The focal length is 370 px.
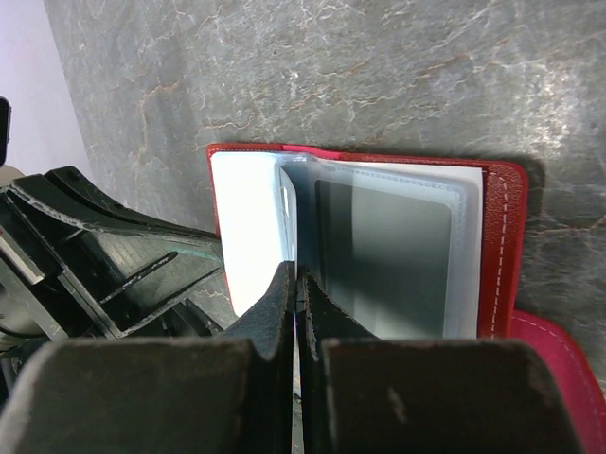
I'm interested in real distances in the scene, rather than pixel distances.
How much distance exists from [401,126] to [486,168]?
31 mm

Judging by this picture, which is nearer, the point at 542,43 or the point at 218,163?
the point at 542,43

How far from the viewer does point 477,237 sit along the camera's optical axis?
10.4 centimetres

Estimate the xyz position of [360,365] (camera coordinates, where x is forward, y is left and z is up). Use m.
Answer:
(0.033, -0.005, -0.012)

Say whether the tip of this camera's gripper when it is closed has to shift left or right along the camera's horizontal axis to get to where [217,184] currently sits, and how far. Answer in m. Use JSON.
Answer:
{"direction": "left", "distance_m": 0.043}

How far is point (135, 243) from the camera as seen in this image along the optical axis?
0.206 metres

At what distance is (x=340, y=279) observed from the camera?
0.514 feet

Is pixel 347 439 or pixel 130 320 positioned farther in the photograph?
pixel 130 320

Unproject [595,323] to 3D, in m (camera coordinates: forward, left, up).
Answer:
(0.091, -0.073, -0.024)

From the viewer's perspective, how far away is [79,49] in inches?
14.97

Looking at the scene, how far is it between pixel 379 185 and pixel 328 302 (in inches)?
1.84

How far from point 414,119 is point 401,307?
6.5cm

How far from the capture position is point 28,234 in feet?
0.621

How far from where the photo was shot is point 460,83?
9.9 centimetres

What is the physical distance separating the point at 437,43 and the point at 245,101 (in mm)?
101

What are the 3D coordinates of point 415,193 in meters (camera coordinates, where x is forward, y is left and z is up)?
(0.116, -0.036, 0.011)

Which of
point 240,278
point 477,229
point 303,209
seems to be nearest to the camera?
point 477,229

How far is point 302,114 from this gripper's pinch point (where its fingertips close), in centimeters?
6.4

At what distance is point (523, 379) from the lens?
32mm

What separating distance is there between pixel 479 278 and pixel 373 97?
6.5 centimetres

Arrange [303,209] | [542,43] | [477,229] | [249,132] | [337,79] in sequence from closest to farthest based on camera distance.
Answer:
1. [542,43]
2. [477,229]
3. [337,79]
4. [303,209]
5. [249,132]

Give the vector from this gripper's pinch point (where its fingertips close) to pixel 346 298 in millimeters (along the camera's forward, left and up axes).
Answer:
(8, -21, -12)

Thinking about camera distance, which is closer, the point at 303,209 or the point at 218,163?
the point at 303,209

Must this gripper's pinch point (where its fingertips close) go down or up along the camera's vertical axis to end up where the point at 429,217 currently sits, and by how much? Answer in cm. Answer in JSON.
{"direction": "up", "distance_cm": 2.1}

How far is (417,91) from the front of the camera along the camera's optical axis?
0.358 feet

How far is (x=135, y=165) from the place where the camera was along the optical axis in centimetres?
34.4

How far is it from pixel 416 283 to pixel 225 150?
0.113m
